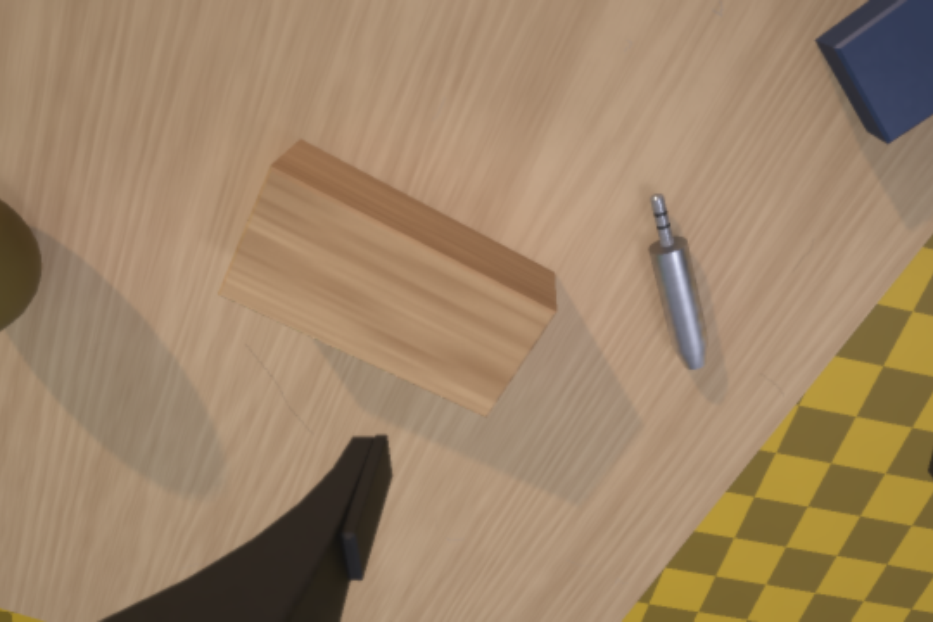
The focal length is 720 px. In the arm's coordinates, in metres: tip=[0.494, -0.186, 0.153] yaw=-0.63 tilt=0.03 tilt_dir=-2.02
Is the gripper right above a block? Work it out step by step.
Block: at (389, 280)
Going straight down, the gripper lands at: (602, 210)
Gap right in the image ≈ -0.051 m
Gap up in the image ≈ -0.008 m
Image right, in the arm's axes = (cos(yaw), sin(yaw)) = (cos(-0.63), sin(-0.63)) = (0.808, -0.589)
Image up, in the arm's axes = (-sin(yaw), cos(yaw)) = (0.589, 0.808)
Move = gap right * image right + gap up * image up = -0.051 * (0.808, -0.589) + (-0.008) * (0.589, 0.808) = (-0.046, 0.024) m
Goal = tip + move = (0.494, -0.186) + (-0.046, 0.024) = (0.448, -0.162) m
Length of the move = sqrt((-0.046)^2 + 0.024^2) = 0.052 m
Lined up (within 0.02 m)? 0.052 >= 0.02, so no
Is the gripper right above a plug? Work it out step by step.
Plug: at (678, 291)
Going straight down, the gripper lands at: (602, 210)
Gap right in the image ≈ 0.020 m
Gap up in the image ≈ -0.019 m
Image right, in the arm's axes = (cos(yaw), sin(yaw)) = (cos(-0.63), sin(-0.63)) = (0.808, -0.589)
Image up, in the arm's axes = (-sin(yaw), cos(yaw)) = (0.589, 0.808)
Move = gap right * image right + gap up * image up = 0.020 * (0.808, -0.589) + (-0.019) * (0.589, 0.808) = (0.005, -0.027) m
Goal = tip + move = (0.494, -0.186) + (0.005, -0.027) = (0.499, -0.213) m
Length of the move = sqrt(0.005^2 + (-0.027)^2) = 0.027 m
Lined up (within 0.02 m)? 0.027 >= 0.02, so no
